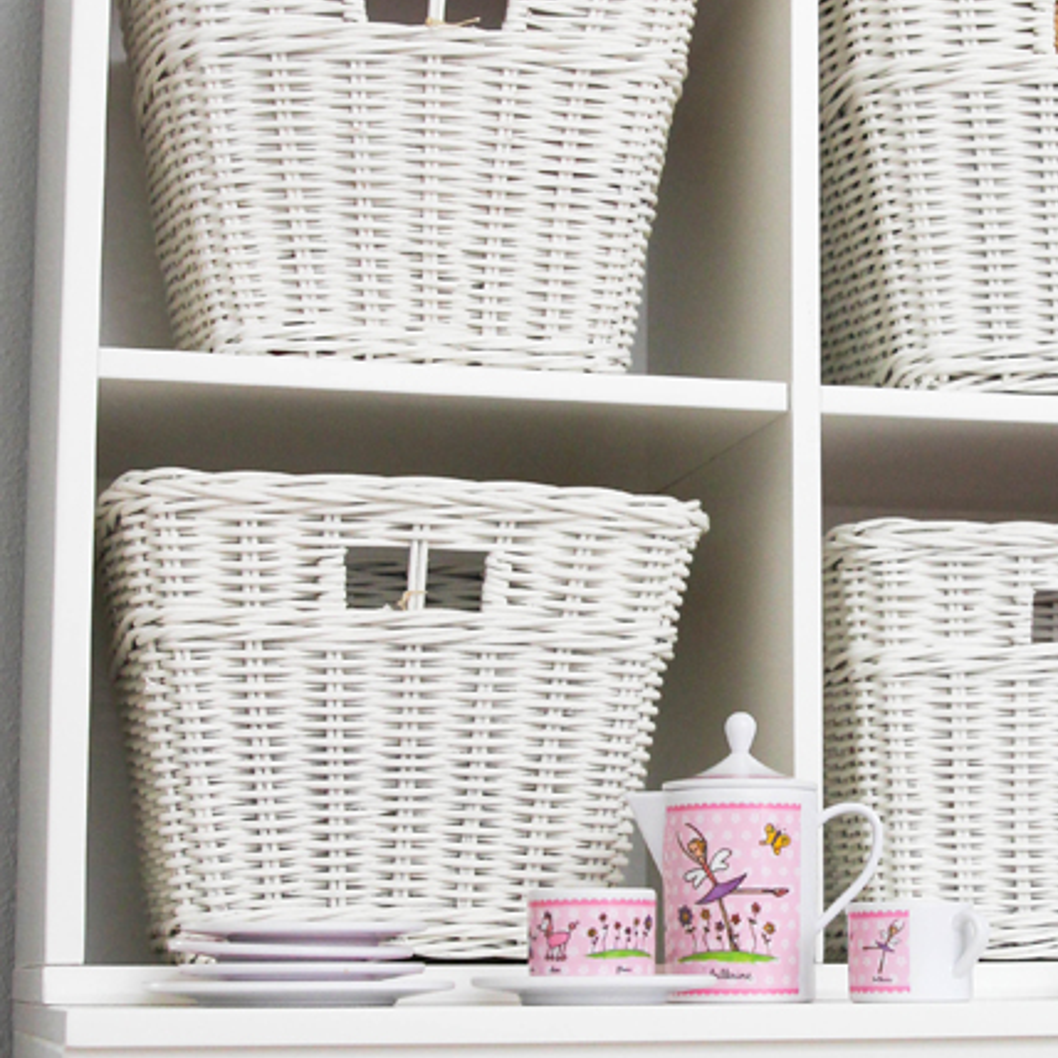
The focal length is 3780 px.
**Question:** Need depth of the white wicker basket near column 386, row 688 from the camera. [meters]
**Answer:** 1.70 m

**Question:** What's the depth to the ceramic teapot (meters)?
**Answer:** 1.69 m

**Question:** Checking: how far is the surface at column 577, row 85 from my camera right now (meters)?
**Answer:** 1.74 m

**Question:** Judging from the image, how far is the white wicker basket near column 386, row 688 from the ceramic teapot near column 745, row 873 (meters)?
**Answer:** 0.18 m

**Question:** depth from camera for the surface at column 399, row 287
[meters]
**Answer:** 1.72 m

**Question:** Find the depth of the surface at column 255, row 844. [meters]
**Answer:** 1.69 m

